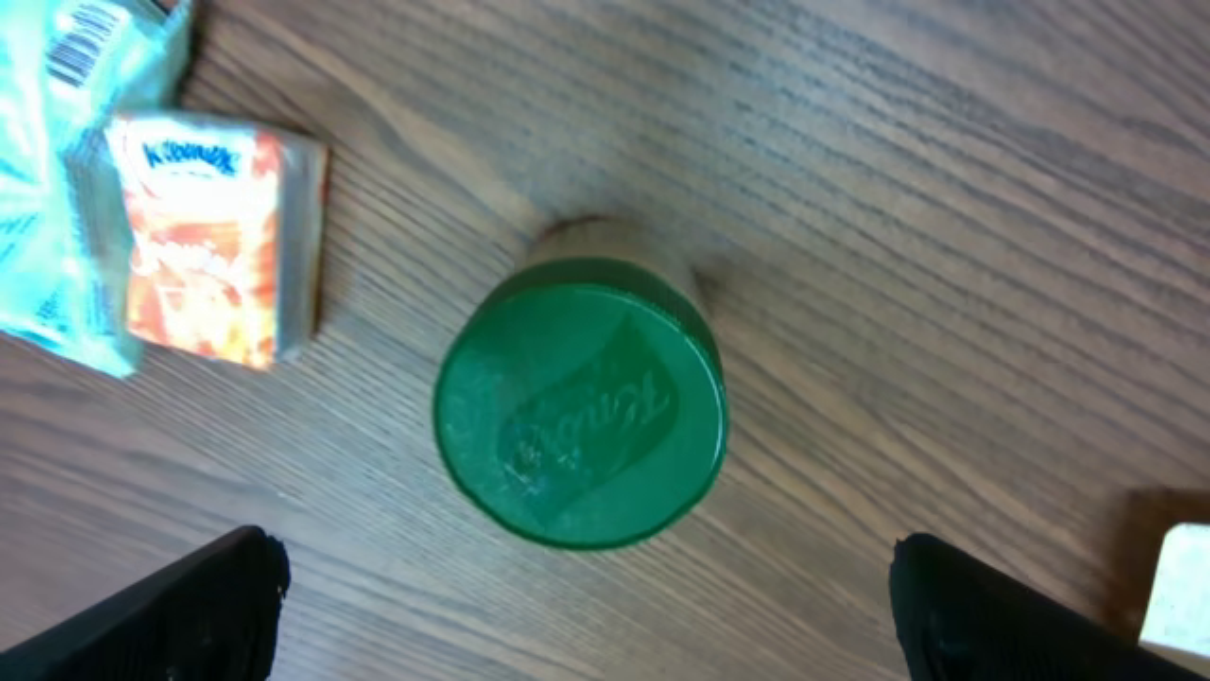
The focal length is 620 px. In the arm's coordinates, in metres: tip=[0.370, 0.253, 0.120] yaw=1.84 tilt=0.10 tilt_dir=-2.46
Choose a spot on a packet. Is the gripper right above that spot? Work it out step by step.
Packet: at (220, 176)
Spot straight below the gripper: (607, 440)
Error right in the picture ≈ -0.115 m
Error up in the picture ≈ 0.049 m
Picture right, in the arm's axes = (cos(yaw), sin(yaw)) = (cos(1.84), sin(1.84)) = (-0.266, 0.964)
Picture up, in the arm's axes = (-sin(yaw), cos(yaw)) = (-0.964, -0.266)
Move = error right · picture right + error up · picture up = -0.115 · (-0.266, 0.964) + 0.049 · (-0.964, -0.266) = (-0.017, -0.124) m
Goal = tip + move = (0.370, 0.253) + (-0.017, -0.124) = (0.353, 0.129) m
Length of the move = √((-0.017)² + (-0.124)²) = 0.125 m
Lined up (within 0.02 m)? 0.125 ≥ 0.02, so no
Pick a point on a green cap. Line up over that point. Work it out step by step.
Green cap: at (581, 396)
Spot straight below the gripper: (607, 440)
Error right in the picture ≈ -0.006 m
Error up in the picture ≈ 0.010 m
Picture right, in the arm's axes = (cos(yaw), sin(yaw)) = (cos(1.84), sin(1.84)) = (-0.266, 0.964)
Picture up, in the arm's axes = (-sin(yaw), cos(yaw)) = (-0.964, -0.266)
Move = error right · picture right + error up · picture up = -0.006 · (-0.266, 0.964) + 0.010 · (-0.964, -0.266) = (-0.008, -0.008) m
Goal = tip + move = (0.370, 0.253) + (-0.008, -0.008) = (0.362, 0.245) m
Length of the move = √((-0.008)² + (-0.008)²) = 0.011 m
Lined up to begin with (within 0.02 m)? 0.011 < 0.02, so yes
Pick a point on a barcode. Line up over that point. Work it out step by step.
Barcode: at (82, 44)
Spot straight below the gripper: (607, 440)
Error right in the picture ≈ -0.150 m
Error up in the picture ≈ 0.085 m
Picture right, in the arm's axes = (cos(yaw), sin(yaw)) = (cos(1.84), sin(1.84)) = (-0.266, 0.964)
Picture up, in the arm's axes = (-sin(yaw), cos(yaw)) = (-0.964, -0.266)
Move = error right · picture right + error up · picture up = -0.150 · (-0.266, 0.964) + 0.085 · (-0.964, -0.266) = (-0.042, -0.167) m
Goal = tip + move = (0.370, 0.253) + (-0.042, -0.167) = (0.328, 0.086) m
Length of the move = √((-0.042)² + (-0.167)²) = 0.172 m
Lined up to begin with (within 0.02 m)? 0.172 ≥ 0.02, so no
